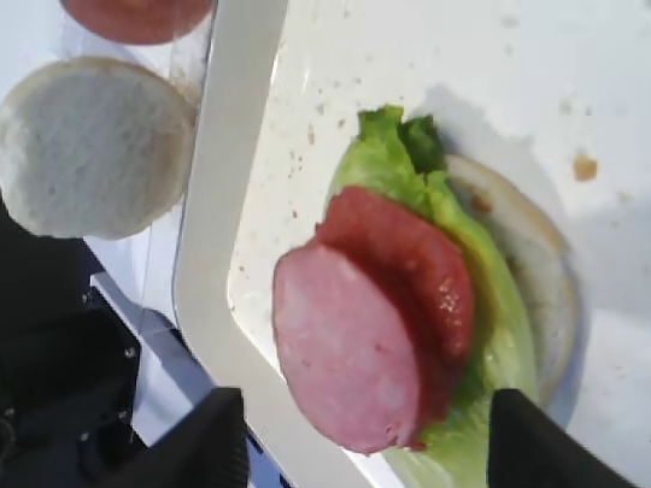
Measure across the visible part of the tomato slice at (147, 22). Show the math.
True span ≈ 4.6 cm
Endpoints: (78, 22), (199, 22)
Span in pixels = 199 − 78 = 121 px
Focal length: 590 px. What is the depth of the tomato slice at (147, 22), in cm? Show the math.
Depth = focal length × true span ÷ span in pixels = 590 × 4.6 ÷ 121 = 22.4 cm
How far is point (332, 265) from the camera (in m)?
0.166
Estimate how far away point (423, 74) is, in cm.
18.3
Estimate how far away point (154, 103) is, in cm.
25.4
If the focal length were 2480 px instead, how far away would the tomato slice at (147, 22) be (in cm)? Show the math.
Depth = focal length × true span ÷ span in pixels = 2480 × 4.6 ÷ 121 = 94.3 cm
